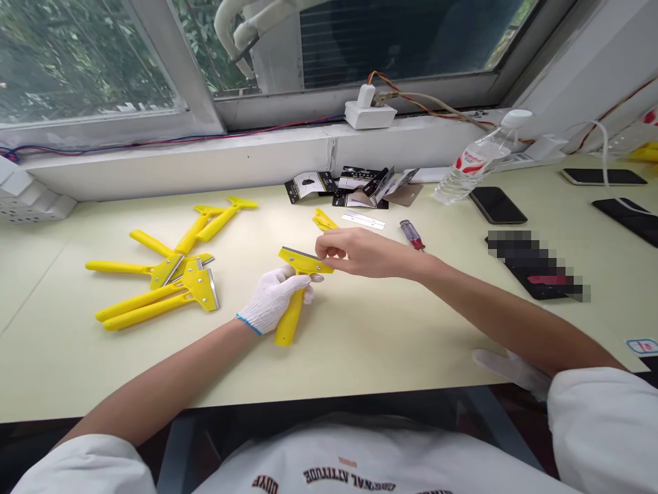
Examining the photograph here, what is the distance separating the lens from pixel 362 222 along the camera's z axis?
507 mm

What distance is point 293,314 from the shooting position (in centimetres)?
33.2

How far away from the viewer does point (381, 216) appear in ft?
1.700

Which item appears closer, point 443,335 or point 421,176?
point 443,335

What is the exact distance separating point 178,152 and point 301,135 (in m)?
0.289

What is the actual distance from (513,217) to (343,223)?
355 millimetres

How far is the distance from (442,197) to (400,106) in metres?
0.306

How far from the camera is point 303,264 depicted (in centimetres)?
35.3

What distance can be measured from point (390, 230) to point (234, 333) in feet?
1.280

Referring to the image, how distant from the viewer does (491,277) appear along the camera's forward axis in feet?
1.429

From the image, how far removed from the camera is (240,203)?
51.7 centimetres

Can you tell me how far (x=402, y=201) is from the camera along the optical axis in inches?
21.75

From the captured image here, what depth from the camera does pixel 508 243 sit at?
462 millimetres

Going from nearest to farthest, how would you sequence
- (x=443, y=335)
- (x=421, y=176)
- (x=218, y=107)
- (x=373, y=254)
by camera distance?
1. (x=373, y=254)
2. (x=443, y=335)
3. (x=218, y=107)
4. (x=421, y=176)

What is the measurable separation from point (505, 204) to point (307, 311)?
20.98 inches

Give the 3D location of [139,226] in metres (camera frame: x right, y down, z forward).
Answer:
(-0.482, -0.071, 0.498)

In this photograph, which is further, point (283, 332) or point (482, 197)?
point (482, 197)

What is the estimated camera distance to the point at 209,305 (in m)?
0.366

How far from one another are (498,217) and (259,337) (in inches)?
22.52

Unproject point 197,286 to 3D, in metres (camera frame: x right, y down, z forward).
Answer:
(-0.241, 0.097, 0.371)

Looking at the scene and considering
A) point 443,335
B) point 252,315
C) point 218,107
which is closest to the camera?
point 252,315

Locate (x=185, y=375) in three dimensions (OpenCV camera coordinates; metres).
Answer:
(-0.190, 0.226, 0.265)
